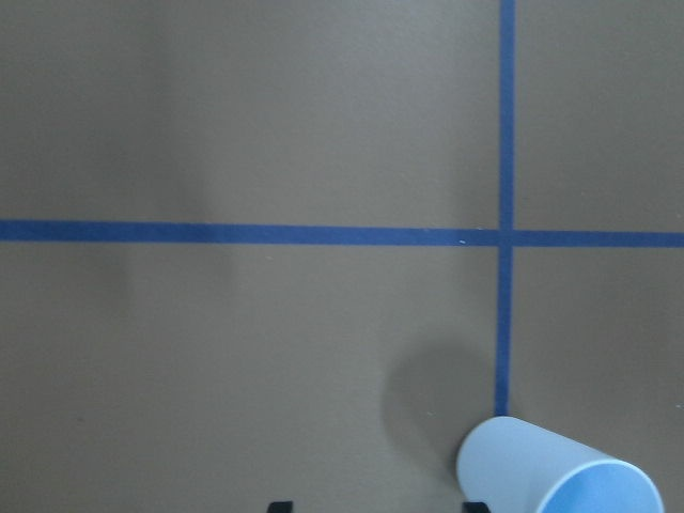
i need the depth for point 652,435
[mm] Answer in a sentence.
The z-distance from the camera to point 652,435 is 337 mm.
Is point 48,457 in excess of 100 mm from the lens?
yes
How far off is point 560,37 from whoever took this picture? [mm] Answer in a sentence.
The z-distance from the camera to point 560,37 is 297 mm.
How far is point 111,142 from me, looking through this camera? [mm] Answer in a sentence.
The depth of point 111,142 is 238 mm.
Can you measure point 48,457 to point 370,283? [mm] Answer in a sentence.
The distance separating point 48,457 and point 370,283 is roughly 183 mm.
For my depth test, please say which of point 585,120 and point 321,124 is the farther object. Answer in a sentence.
Measured from the camera, the farther of point 585,120 and point 321,124 is point 585,120.
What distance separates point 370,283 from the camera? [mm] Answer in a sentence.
The camera sees point 370,283 at a depth of 277 mm.
